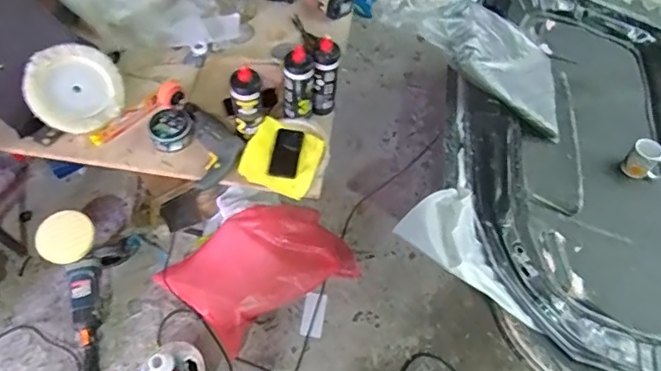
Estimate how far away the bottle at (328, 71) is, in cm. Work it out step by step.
Endpoints: (327, 36), (326, 115)
True size ≈ 23.0 cm
Apparent size = √((327 - 326)² + (115 - 36)²) = 79 px
Focal length ≈ 480 px
Distance = focal length · true size / apparent size = 480 · 23.0 / 79 = 139.7 cm
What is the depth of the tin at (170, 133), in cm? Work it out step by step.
Endpoints: (148, 130), (193, 130)
True size ≈ 13.3 cm
Apparent size = 193 - 148 = 45 px
Distance = focal length · true size / apparent size = 480 · 13.3 / 45 = 141.9 cm
